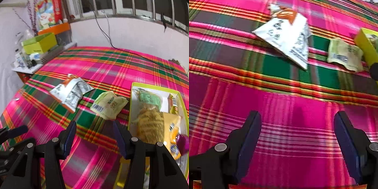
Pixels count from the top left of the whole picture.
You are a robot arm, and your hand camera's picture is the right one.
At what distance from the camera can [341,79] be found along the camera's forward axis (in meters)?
0.236

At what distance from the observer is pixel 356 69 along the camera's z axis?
0.238 metres

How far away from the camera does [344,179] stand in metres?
0.155

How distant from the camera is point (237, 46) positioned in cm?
22.1

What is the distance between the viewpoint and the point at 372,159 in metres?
0.071

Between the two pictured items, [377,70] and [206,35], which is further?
[206,35]

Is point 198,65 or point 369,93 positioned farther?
point 369,93

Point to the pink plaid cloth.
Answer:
[216, 96]

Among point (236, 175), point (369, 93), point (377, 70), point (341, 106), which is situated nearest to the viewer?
point (236, 175)

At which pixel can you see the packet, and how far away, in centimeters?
(343, 54), 24.1 centimeters

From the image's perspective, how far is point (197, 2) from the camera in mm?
258

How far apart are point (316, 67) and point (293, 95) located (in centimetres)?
6.5

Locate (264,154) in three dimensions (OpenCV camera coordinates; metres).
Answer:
(-0.019, 0.058, 0.154)

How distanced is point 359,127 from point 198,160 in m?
0.185

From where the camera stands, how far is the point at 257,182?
138 mm

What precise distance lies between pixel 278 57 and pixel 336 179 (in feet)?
0.564

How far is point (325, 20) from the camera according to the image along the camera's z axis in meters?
0.325

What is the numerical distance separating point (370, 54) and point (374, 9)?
0.391 meters

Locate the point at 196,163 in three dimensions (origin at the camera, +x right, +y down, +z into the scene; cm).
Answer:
(-4.6, 3.7, 7.3)
